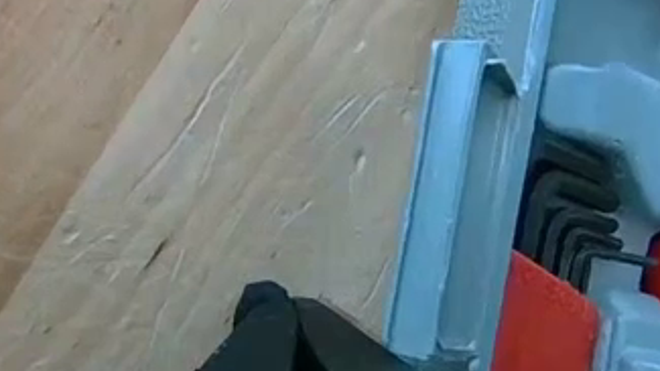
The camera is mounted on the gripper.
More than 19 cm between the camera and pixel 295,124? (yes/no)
no
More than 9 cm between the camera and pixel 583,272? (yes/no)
yes
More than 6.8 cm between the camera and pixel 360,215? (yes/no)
yes
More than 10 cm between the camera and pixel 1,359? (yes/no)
no
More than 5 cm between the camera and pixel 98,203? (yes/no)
yes
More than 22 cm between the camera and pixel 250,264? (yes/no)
no
